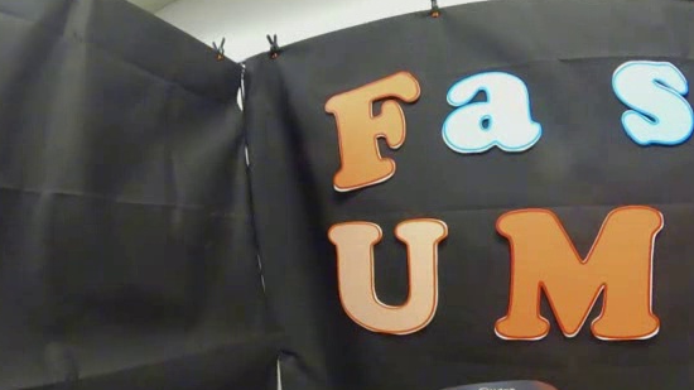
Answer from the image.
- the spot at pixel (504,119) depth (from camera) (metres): 0.92
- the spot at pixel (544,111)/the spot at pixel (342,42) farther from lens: spot at pixel (342,42)
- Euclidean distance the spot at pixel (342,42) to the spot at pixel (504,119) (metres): 0.59
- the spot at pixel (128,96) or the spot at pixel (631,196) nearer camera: spot at pixel (631,196)
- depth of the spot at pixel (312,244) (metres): 1.17
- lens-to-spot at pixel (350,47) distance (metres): 1.19
